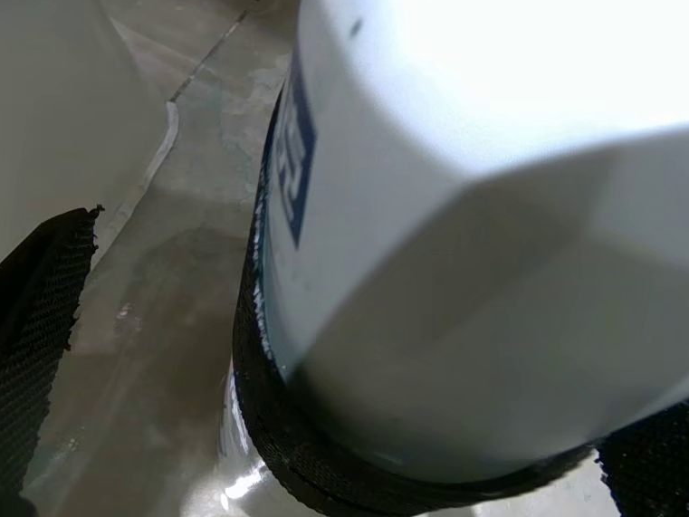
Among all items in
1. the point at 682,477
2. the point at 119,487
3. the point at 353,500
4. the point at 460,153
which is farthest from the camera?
the point at 119,487

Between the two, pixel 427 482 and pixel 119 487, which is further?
pixel 119 487

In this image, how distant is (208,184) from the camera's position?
31.4 cm

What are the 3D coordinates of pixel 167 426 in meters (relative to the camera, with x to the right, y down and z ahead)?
(-0.079, 0.075, 0.252)

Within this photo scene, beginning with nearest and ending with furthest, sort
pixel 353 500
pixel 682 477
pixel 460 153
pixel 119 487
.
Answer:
pixel 460 153
pixel 682 477
pixel 353 500
pixel 119 487

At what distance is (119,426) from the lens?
0.247 meters

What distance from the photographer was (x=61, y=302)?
9.3 cm

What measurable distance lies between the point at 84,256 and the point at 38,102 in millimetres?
131

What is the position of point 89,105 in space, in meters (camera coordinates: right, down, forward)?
(-0.108, -0.065, 0.234)

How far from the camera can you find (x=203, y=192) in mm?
311

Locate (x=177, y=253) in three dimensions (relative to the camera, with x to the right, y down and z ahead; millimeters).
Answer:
(-86, -3, 291)

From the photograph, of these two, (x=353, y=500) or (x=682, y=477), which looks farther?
(x=353, y=500)

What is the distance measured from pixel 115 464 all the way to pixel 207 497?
0.139ft

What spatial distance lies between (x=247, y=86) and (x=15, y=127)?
0.581 feet

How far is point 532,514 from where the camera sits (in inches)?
10.64

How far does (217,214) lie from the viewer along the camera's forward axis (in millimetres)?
308

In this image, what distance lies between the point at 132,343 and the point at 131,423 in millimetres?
37

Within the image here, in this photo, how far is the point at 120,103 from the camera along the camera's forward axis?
25.9cm

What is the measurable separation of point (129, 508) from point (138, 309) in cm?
9.1

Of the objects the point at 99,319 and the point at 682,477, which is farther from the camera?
the point at 99,319

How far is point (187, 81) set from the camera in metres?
0.344

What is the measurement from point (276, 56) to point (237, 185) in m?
0.100

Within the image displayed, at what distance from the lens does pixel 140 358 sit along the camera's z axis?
263 mm
